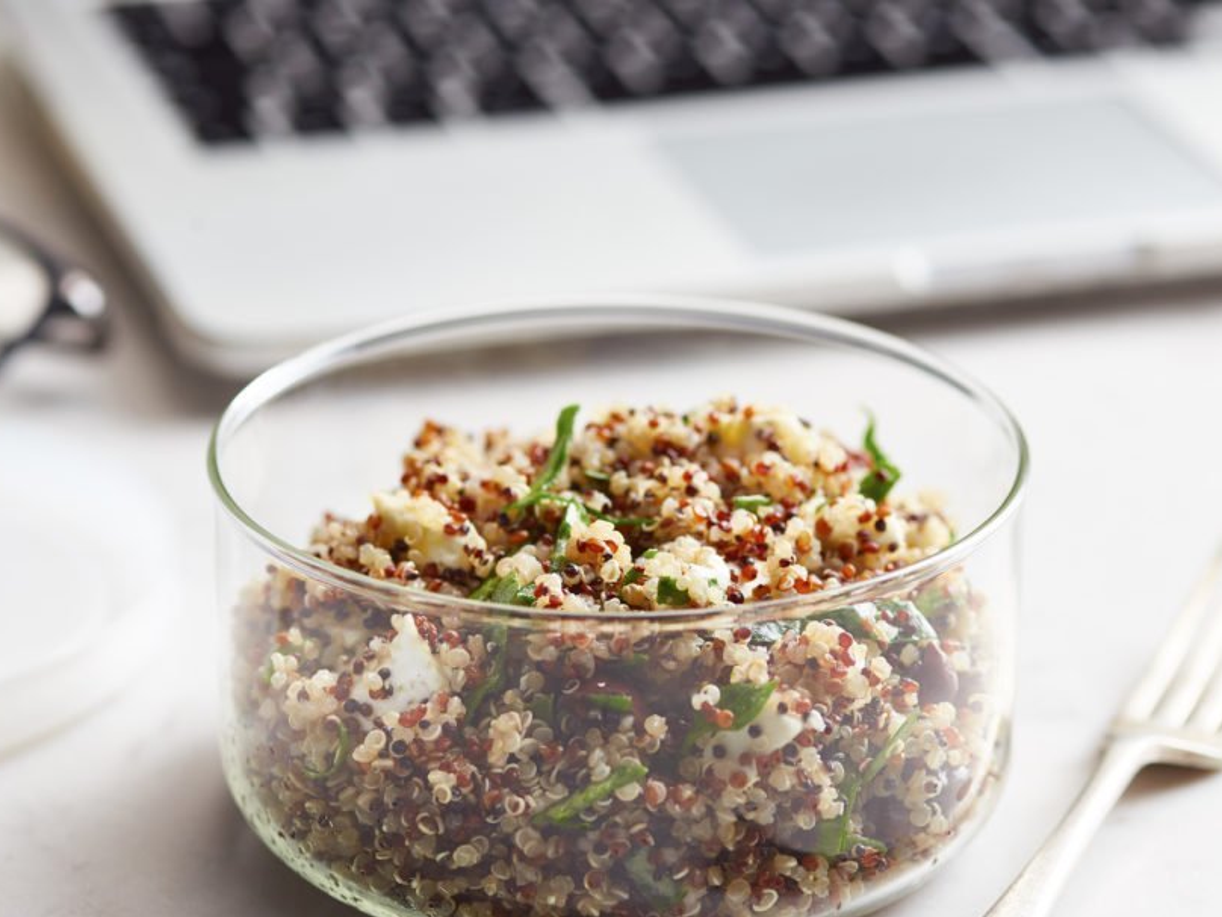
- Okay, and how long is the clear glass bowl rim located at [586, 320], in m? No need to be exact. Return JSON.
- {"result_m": 0.15}
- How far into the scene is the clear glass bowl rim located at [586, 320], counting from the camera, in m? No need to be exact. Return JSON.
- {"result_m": 0.54}
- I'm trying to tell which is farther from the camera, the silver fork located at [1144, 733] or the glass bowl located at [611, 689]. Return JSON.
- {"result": "silver fork"}
